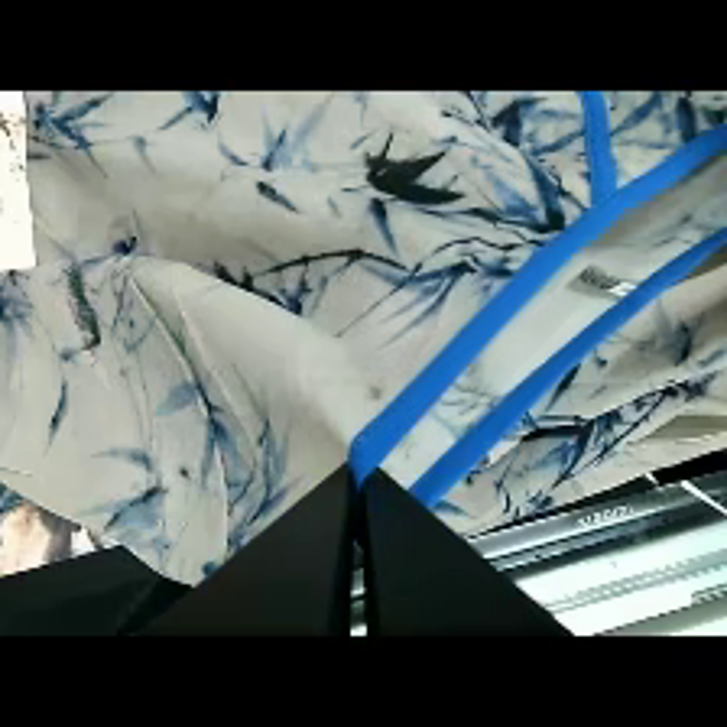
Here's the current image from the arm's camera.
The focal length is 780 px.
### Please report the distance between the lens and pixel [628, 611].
Looks like 35 centimetres.

